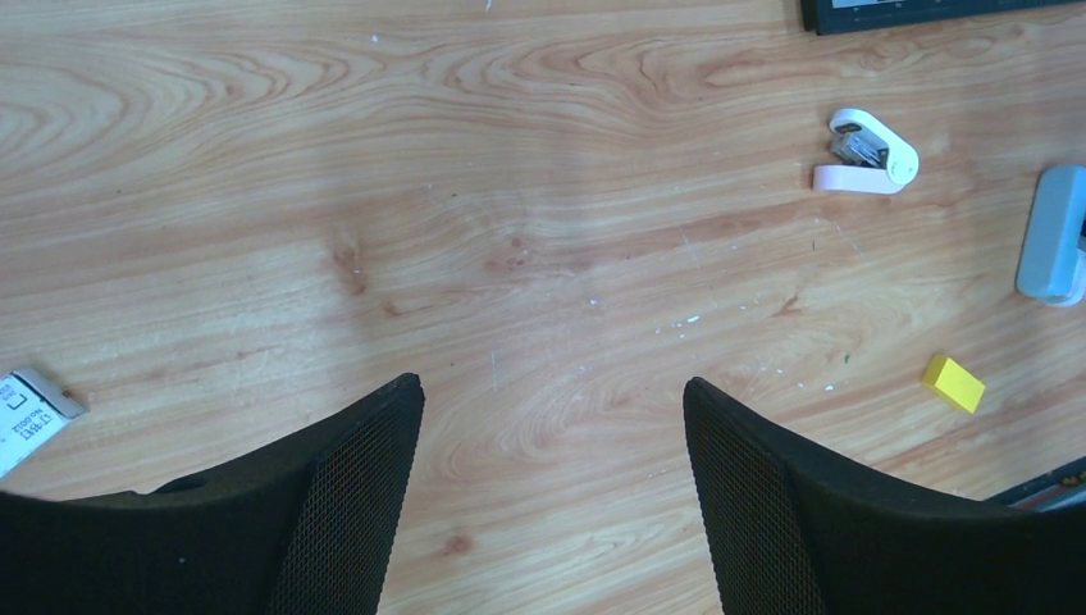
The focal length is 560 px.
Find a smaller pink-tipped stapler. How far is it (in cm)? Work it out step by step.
Pixel: (880, 159)
Opposite edges: (832, 149), (917, 154)
Size in the image = √((917 - 832)² + (154 - 149)²) = 85 px
Real size ≈ 5.5 cm
Depth = focal length · real size / size in the image = 560 · 5.5 / 85 = 36.2 cm
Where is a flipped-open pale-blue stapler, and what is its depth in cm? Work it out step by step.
Pixel: (1053, 250)
Opposite edges: (1051, 169), (1051, 304)
Size in the image = 304 - 169 = 135 px
Real size ≈ 10.7 cm
Depth = focal length · real size / size in the image = 560 · 10.7 / 135 = 44.4 cm
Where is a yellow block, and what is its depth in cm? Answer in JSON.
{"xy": [948, 378], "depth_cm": 41.5}
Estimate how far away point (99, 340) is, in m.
0.26
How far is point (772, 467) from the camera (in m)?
0.09
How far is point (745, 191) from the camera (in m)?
0.36
